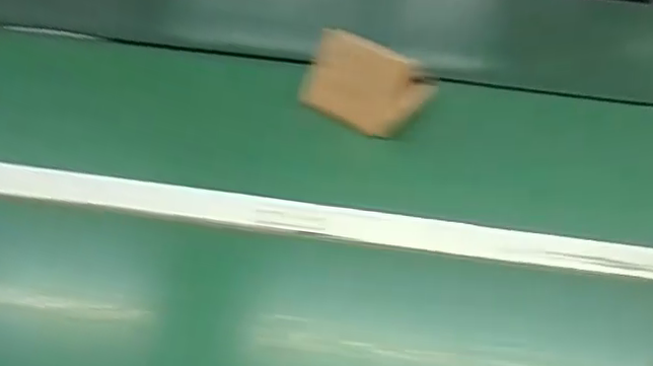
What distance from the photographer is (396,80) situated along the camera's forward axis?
65.7 cm

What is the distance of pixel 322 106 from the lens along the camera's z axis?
0.677 metres

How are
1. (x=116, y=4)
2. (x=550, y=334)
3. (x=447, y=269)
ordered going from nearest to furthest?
(x=550, y=334), (x=447, y=269), (x=116, y=4)

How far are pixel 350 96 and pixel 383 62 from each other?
51 mm

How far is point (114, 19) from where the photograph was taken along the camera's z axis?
4.841ft

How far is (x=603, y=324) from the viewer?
2.556 ft

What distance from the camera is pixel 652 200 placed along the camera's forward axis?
1.964 ft

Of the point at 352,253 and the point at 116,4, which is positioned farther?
the point at 116,4

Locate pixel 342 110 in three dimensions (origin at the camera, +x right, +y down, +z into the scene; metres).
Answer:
(0.017, -0.078, 0.676)

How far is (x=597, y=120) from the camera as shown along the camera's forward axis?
2.067 ft

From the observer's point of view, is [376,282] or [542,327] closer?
[542,327]

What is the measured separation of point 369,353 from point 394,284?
0.345 ft

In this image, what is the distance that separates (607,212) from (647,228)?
0.138 ft

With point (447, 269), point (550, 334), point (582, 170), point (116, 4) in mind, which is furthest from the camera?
point (116, 4)

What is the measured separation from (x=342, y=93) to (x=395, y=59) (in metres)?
0.067

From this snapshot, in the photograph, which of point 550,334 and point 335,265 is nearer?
point 550,334

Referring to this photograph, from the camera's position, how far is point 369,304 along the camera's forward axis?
918 millimetres

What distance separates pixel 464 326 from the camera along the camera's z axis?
87.3 centimetres

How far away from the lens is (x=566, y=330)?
31.57 inches

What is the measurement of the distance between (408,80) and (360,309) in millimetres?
386

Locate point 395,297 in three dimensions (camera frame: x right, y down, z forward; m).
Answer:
(0.100, 0.165, 0.910)

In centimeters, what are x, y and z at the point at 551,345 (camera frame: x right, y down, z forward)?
(28.7, 20.7, 80.9)

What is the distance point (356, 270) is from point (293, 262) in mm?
94
